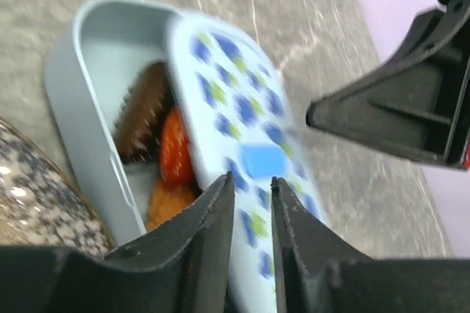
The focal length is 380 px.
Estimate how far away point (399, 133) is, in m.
0.22
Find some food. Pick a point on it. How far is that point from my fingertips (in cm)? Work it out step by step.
Where the fingertips would meet: pixel (252, 184), depth ≈ 14.9 cm
Food: pixel (176, 166), depth ≈ 19.0 cm
Ahead = object depth - fingertip depth = 19.0 - 14.9 = 4.1 cm
Right of the fingertips ≈ -3.9 cm
Down from the fingertips ≈ -0.4 cm
Straight-line distance = sqrt(ahead^2 + right^2 + down^2) = sqrt(4.1^2 + (-3.9)^2 + (-0.4)^2) = 5.7 cm
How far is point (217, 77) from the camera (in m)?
0.22
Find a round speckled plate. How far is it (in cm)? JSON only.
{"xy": [16, 199], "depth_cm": 15.4}
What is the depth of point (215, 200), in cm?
11.8
